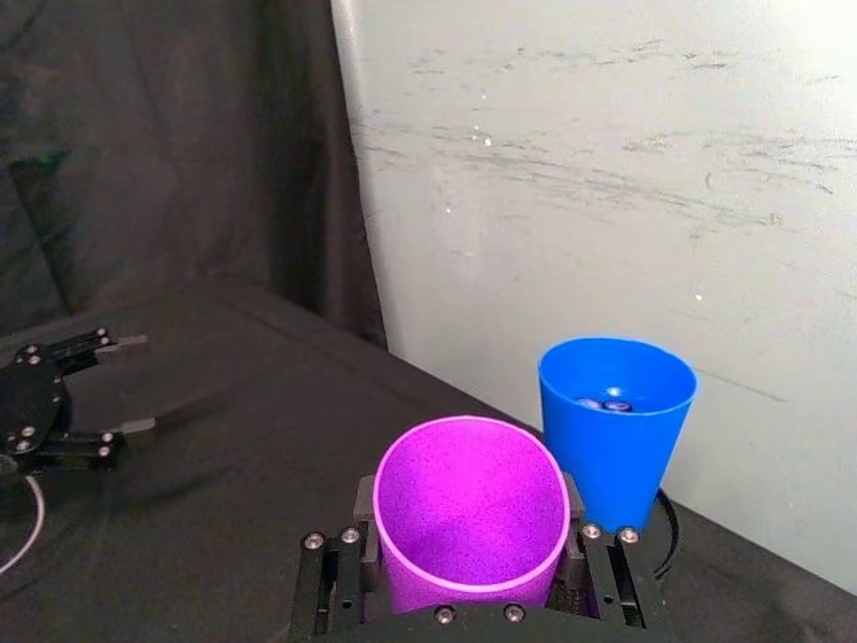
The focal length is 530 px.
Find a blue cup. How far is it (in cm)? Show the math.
Location: (613, 452)
Edge pixels: (542, 404), (671, 453)
Apparent size = sqrt((671 - 542)**2 + (453 - 404)**2) = 138 px
Real size ~ 5.3 cm
Distance from the camera = focal length * real size / apparent size = 530 * 5.3 / 138 = 20.4 cm
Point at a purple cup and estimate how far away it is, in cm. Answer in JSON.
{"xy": [469, 496], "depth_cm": 16.9}
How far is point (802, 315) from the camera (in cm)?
51.4
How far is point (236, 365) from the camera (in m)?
0.583
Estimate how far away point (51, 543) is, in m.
0.373
